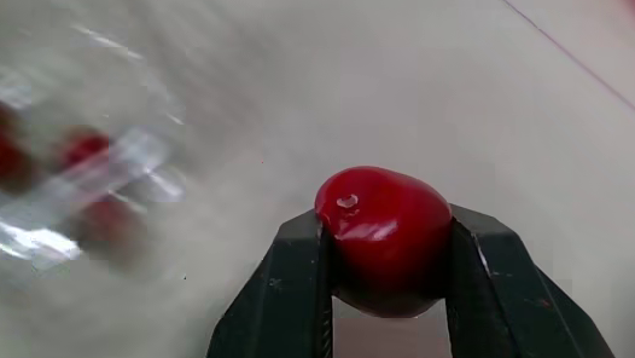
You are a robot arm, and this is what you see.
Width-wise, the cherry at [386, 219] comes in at 2.1 centimeters.
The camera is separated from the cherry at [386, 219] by 8.2 centimeters.
